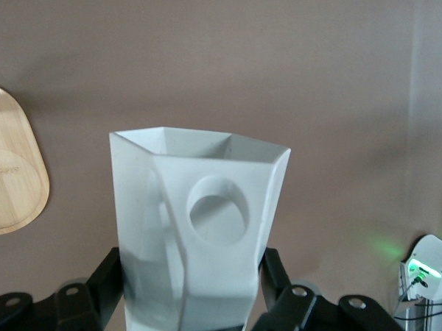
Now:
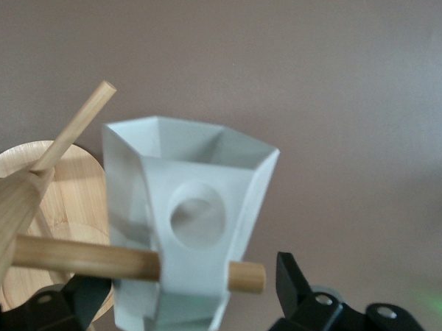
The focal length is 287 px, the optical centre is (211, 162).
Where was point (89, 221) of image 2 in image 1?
[9, 147]
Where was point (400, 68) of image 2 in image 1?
[331, 13]
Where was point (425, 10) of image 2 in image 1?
out of view
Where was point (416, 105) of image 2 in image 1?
[350, 52]
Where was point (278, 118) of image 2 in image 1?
[192, 62]
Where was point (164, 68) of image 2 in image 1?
[70, 14]
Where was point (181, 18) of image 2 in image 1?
out of view
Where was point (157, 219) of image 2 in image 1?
moved
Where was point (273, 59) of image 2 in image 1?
[185, 5]
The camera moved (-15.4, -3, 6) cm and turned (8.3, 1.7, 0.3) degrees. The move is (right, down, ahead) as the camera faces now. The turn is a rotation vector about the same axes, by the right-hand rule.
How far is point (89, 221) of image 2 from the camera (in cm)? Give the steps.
Match in image 1: (9, 147)
Lens distortion: small
Corrected for the turn = (9, 147) rotated by (-8.3, -1.7, -0.3) degrees = (-5, 190)
Parallax in x = -5 - 89 = -94 px
Pixels from centre = -5 - 211 = -216 px
Depth = (focal length * move right - pixels from centre * move ahead) / parallax = (287 * (-15.4) - (-216) * 6) / (-94) = (-4419.8 - (-1296)) / (-94) = -3123.8 / (-94) = 33.2 cm
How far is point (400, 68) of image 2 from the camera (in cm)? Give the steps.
Match in image 1: (331, 13)
Lens distortion: small
Corrected for the turn = (331, 13) rotated by (-8.3, -1.7, -0.3) degrees = (314, 63)
Parallax in x = 314 - 400 = -86 px
Pixels from centre = 314 - 211 = 103 px
Depth = (focal length * move right - pixels from centre * move ahead) / parallax = (287 * (-15.4) - 103 * 6) / (-86) = (-4419.8 - 618) / (-86) = -5037.8 / (-86) = 58.6 cm
